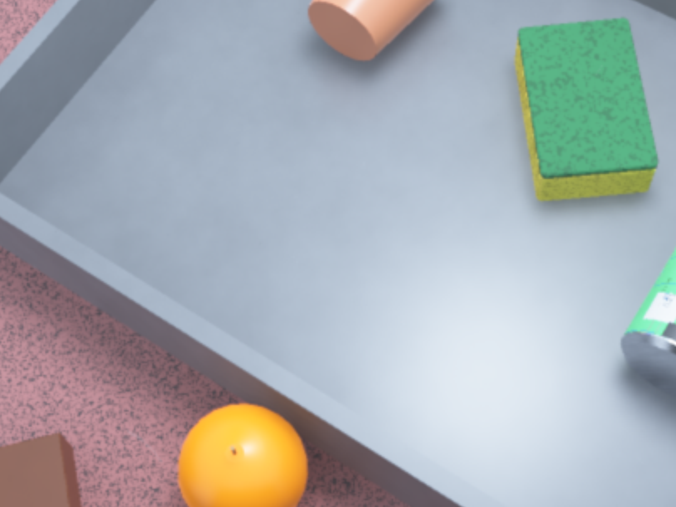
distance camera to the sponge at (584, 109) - 793 millimeters
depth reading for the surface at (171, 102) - 857 millimeters
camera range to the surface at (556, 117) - 791 millimeters
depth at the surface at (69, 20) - 812 millimeters
